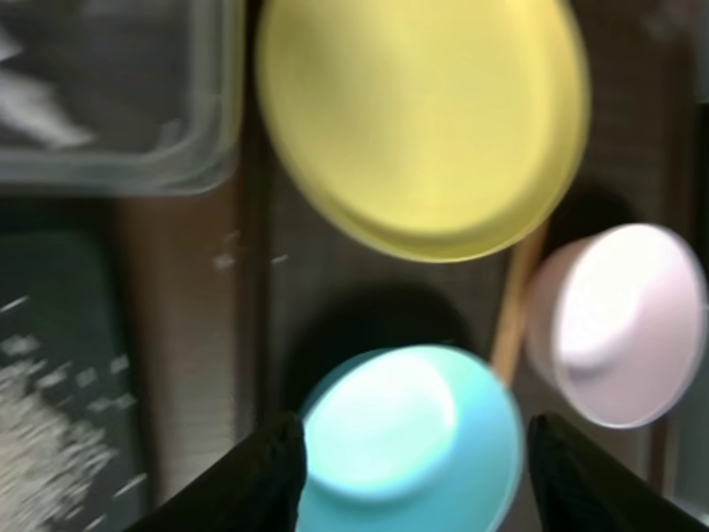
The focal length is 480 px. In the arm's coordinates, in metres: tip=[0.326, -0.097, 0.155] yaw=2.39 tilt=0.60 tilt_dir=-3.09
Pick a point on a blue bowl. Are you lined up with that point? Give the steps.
Blue bowl: at (403, 430)
Going straight down, the gripper lands at: (275, 322)
Offset right in the image ≈ 0.069 m
Offset up in the image ≈ -0.063 m
Image right, in the arm's axes = (cos(yaw), sin(yaw)) = (cos(2.39), sin(2.39)) = (-0.731, 0.683)
Image up, in the arm's axes = (-sin(yaw), cos(yaw)) = (-0.683, -0.731)
Move = offset right × image right + offset up × image up = 0.069 × (-0.731, 0.683) + (-0.063) × (-0.683, -0.731) = (-0.007, 0.093) m
New position = tip + move = (0.326, -0.097) + (-0.007, 0.093) = (0.319, -0.004) m
Length of the move = √((-0.007)² + 0.093²) = 0.093 m
Lined up (within 0.02 m)? 0.093 ≥ 0.02, so no
